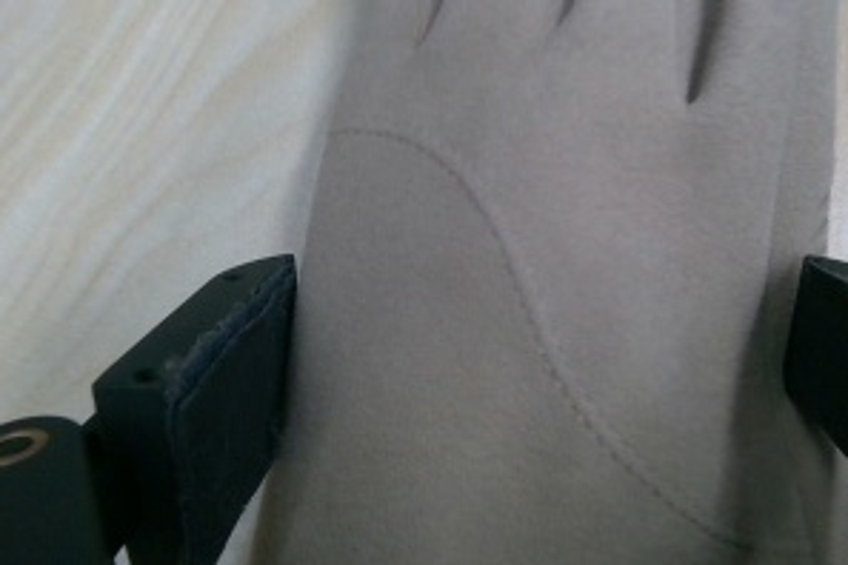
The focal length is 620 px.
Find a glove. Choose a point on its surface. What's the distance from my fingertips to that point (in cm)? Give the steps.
Where the fingertips would meet: pixel (544, 292), depth ≈ 11.4 cm
Glove: pixel (552, 443), depth ≈ 8.9 cm
Ahead = object depth - fingertip depth = 8.9 - 11.4 = -2.5 cm
Right of the fingertips ≈ -0.1 cm
Down from the fingertips ≈ 2.0 cm
Distance = √(ahead² + right² + down²) = √((-2.5)² + (-0.1)² + 2.0²) = 3.2 cm
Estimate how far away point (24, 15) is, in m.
0.130
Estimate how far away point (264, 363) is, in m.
0.082
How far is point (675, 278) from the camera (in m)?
0.099
